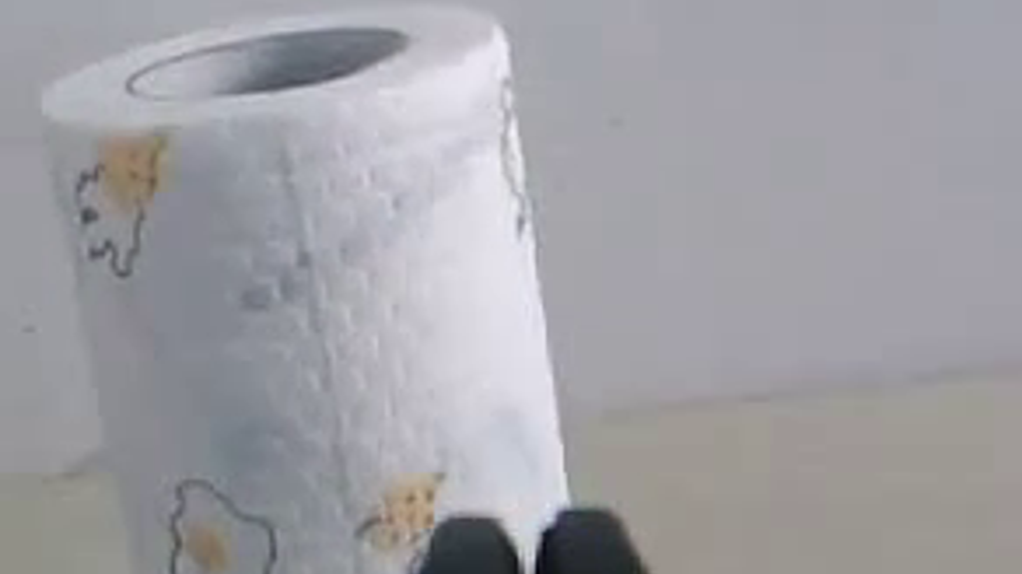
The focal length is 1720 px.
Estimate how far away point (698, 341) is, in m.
0.717
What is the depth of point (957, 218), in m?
0.697
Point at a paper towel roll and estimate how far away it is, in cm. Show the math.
Location: (292, 197)
Edge pixels: (111, 456), (548, 371)
Size in the image = sqrt((548 - 111)^2 + (456 - 371)^2) = 445 px
Physical size ≈ 7.6 cm
Depth = focal length * physical size / size in the image = 1720 * 7.6 / 445 = 29.4 cm
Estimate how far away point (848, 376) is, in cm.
72.2
